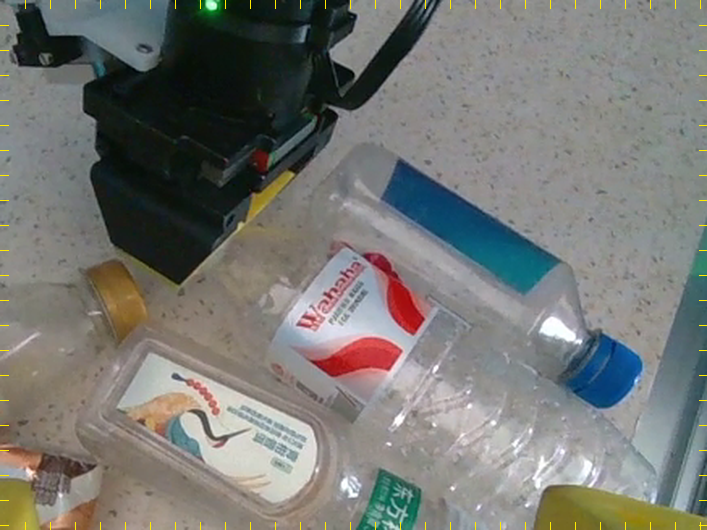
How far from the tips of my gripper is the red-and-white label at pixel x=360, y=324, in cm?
16.3 centimeters
